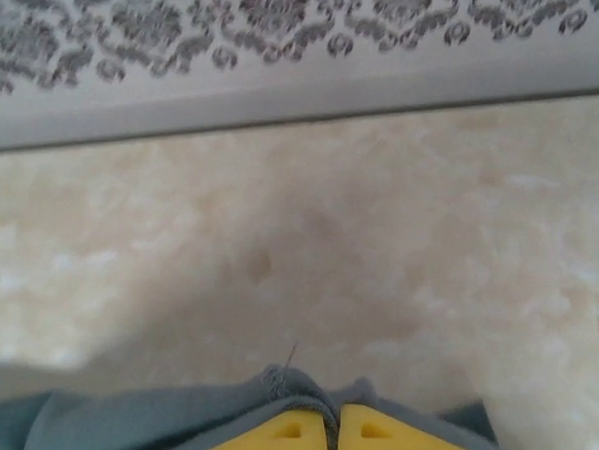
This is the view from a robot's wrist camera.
lens-to-pixel 156,356 distance - 10 in
which nearer pixel 299,180 or pixel 371,370 - pixel 371,370
pixel 295,184 depth estimate - 11 in
depth to pixel 416,294 - 10 in
pixel 593,232 camera range - 10 in
pixel 142,340 depth estimate - 10 in
